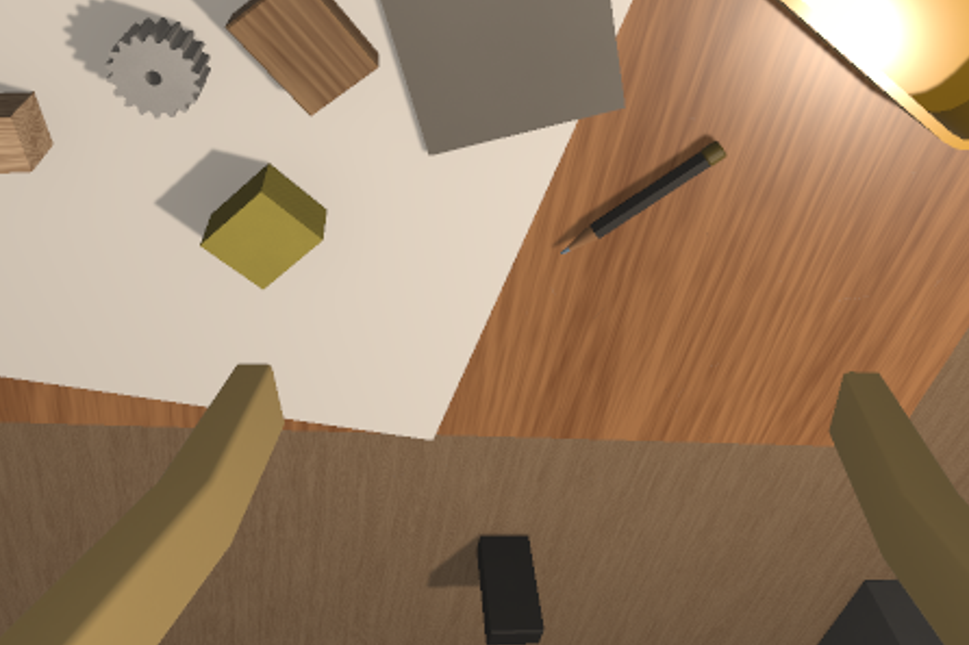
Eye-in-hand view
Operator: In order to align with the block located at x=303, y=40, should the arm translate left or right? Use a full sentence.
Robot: With respect to the fingers, the block located at x=303, y=40 is located on the left.
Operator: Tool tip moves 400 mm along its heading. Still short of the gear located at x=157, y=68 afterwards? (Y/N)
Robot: N.
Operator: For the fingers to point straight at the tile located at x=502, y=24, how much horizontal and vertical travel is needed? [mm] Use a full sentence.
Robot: To face the tile located at x=502, y=24 head-on, the hand should translate 24 mm to the left and 11 mm up.
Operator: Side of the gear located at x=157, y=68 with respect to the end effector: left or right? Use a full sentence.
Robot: The gear located at x=157, y=68 is positioned to the gripper's left.
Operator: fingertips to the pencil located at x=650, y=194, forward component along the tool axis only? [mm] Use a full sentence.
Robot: The remaining forward travel before the fingers are even with the pencil located at x=650, y=194 is 239 mm.
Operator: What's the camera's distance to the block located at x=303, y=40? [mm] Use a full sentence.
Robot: From where the picture was taken, the block located at x=303, y=40 is about 306 mm away.
